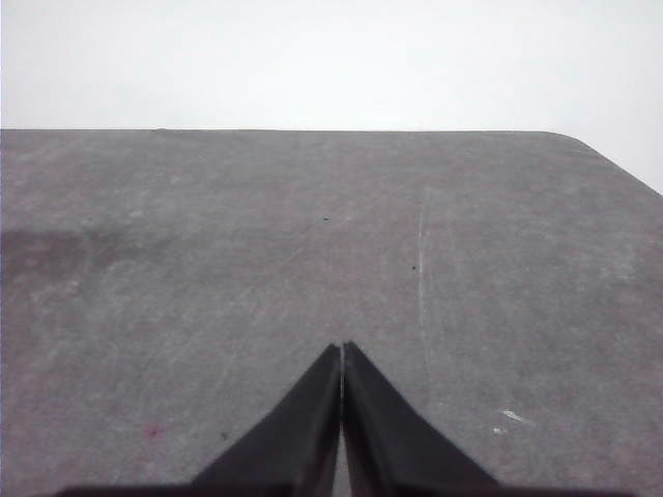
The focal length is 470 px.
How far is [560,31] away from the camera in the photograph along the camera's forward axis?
0.622 meters

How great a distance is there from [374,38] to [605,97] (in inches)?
13.38

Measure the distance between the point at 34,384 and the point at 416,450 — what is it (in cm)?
27.6

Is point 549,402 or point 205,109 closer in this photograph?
point 549,402

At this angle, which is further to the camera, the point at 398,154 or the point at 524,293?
the point at 398,154

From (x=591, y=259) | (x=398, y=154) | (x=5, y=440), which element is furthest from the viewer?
(x=398, y=154)

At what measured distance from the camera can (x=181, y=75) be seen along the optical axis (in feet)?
2.120

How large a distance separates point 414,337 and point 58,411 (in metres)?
0.213

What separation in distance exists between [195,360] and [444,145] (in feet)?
1.577

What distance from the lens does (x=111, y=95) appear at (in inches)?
25.98

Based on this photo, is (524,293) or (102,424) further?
(524,293)

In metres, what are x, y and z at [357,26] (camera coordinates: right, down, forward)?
(0.023, -0.289, 0.615)

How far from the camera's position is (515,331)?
0.319m

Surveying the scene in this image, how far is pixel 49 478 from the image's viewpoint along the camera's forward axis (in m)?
0.222

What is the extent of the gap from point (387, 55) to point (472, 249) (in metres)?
0.348

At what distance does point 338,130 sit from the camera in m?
0.694

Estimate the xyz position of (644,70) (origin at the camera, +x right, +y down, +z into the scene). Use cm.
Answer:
(42.0, -24.4, 64.8)

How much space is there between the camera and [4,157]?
58.1 centimetres

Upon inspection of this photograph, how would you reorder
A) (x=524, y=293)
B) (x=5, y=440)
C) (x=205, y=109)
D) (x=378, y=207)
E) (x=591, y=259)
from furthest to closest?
(x=205, y=109), (x=378, y=207), (x=591, y=259), (x=524, y=293), (x=5, y=440)

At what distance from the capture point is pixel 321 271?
0.377 metres

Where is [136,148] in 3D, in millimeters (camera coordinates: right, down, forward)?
(-269, -130, 621)

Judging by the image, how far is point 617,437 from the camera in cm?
24.8

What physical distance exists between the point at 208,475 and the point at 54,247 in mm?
402
